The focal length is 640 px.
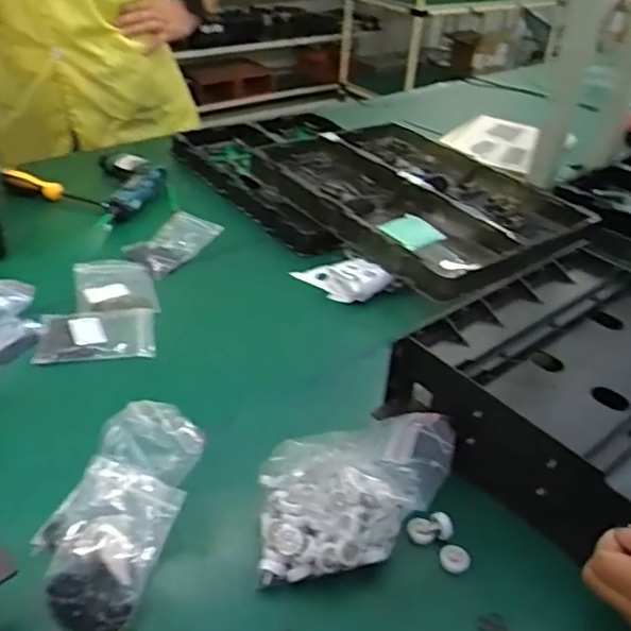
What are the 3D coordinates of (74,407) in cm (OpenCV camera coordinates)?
(-27.4, 10.5, 72.8)

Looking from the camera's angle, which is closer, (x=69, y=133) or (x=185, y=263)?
(x=185, y=263)

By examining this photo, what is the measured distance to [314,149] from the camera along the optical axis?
1.177m

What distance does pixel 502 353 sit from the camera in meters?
0.621

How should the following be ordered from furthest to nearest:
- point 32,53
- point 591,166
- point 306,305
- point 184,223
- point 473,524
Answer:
point 32,53
point 591,166
point 184,223
point 306,305
point 473,524

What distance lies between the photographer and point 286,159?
1152mm

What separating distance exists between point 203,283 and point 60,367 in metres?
0.248

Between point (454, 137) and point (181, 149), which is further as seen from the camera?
point (454, 137)

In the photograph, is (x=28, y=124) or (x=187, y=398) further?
(x=28, y=124)

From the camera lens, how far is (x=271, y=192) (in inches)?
45.20

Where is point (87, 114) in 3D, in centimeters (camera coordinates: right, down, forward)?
(-47.8, -42.3, 134.0)

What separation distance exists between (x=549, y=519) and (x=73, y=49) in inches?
47.88

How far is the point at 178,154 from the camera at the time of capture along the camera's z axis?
1.258 meters

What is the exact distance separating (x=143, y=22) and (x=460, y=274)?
0.895 m

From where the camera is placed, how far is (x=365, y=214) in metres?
1.005

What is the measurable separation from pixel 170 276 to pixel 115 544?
0.485 meters

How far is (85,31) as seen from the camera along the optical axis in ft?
4.072

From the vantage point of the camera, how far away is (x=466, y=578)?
1.724 ft

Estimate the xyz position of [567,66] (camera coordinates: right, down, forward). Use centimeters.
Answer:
(80.2, -79.2, 202.9)

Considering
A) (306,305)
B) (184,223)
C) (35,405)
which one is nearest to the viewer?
(35,405)

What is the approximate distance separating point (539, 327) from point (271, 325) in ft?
1.146

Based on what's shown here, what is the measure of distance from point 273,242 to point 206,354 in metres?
0.256

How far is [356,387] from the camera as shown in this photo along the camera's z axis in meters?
0.722
